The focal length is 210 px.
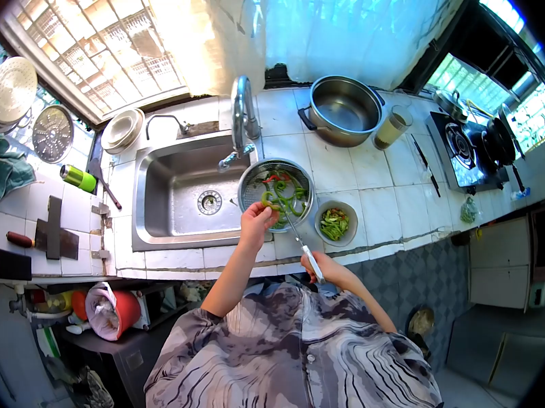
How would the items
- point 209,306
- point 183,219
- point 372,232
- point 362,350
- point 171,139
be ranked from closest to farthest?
point 362,350 < point 209,306 < point 372,232 < point 171,139 < point 183,219

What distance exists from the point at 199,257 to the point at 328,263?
1.315 ft

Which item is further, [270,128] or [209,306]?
[270,128]

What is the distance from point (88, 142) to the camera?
3.319 feet

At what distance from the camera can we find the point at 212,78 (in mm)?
590

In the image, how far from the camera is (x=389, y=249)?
626 millimetres

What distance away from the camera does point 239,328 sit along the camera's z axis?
30.3 cm

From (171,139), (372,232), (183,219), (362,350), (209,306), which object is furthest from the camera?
(183,219)

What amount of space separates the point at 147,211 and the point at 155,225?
2.78 inches

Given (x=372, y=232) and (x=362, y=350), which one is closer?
(x=362, y=350)

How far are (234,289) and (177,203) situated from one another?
622 millimetres

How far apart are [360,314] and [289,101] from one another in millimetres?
745

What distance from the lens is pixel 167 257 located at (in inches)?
24.43

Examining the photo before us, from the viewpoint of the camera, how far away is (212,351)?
242 mm

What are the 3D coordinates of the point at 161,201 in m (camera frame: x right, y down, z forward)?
(-0.469, -0.015, 0.806)

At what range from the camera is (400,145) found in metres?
0.71

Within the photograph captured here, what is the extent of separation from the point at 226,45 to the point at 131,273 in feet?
2.63

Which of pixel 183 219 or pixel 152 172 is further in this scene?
pixel 183 219

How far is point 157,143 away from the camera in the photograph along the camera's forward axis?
0.71m

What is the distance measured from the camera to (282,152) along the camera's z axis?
69.8 centimetres

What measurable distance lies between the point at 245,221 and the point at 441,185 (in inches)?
32.56

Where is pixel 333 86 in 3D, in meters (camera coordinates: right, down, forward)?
(0.250, -0.471, 0.724)

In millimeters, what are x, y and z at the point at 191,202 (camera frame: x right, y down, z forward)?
(-357, -7, 884)
